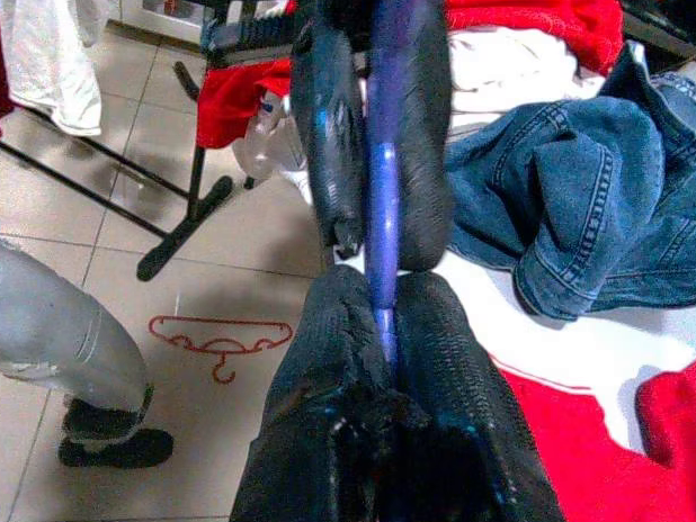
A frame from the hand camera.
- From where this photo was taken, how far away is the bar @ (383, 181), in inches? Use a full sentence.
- The estimated depth of the bar @ (383, 181) from the camera is 3.5 inches.
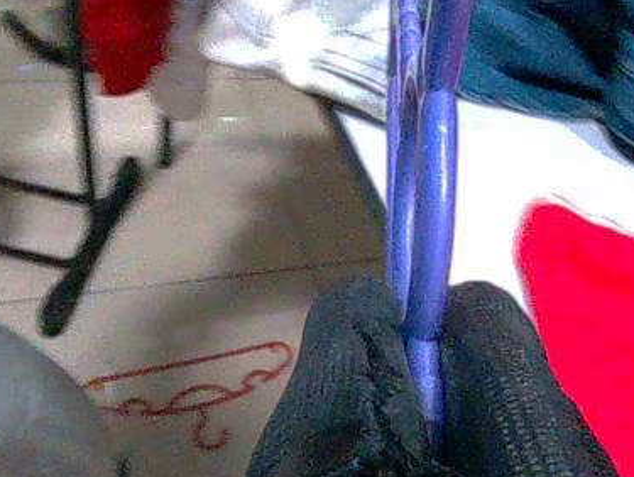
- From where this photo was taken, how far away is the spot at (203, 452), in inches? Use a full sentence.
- The estimated depth of the spot at (203, 452) from the camera is 35.9 inches.
